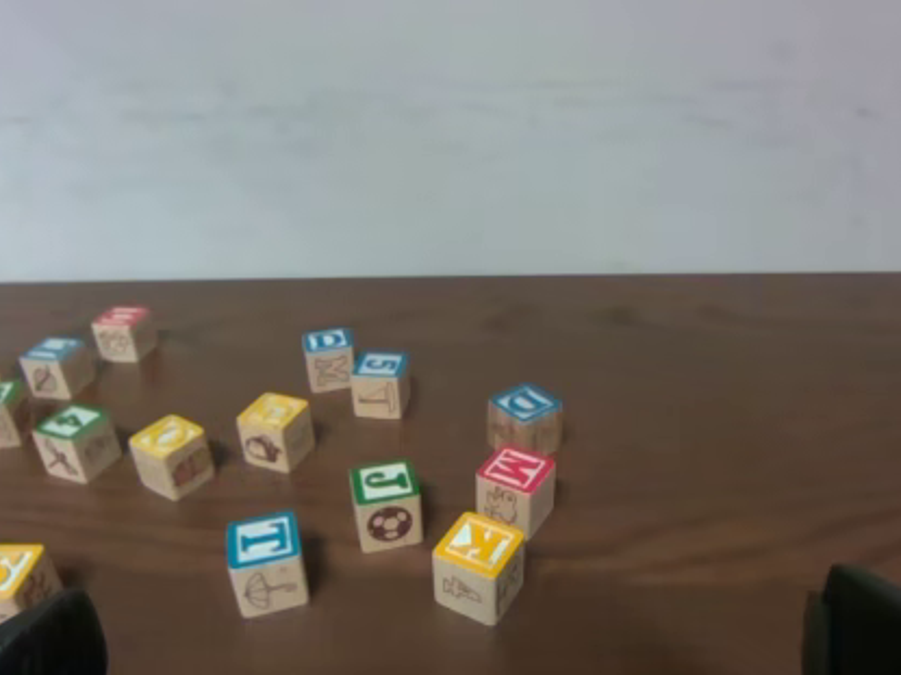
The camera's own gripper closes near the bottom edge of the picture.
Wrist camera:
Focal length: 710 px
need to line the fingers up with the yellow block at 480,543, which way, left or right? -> Right.
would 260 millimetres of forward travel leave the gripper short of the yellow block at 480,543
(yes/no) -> no
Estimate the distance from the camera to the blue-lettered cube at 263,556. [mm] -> Somewhere near 297 millimetres.
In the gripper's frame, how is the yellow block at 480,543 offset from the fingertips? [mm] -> The gripper should go 15 millimetres to the right, 113 millimetres down and 172 millimetres forward.
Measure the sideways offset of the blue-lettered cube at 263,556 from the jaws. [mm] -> Something like 76 millimetres to the left.
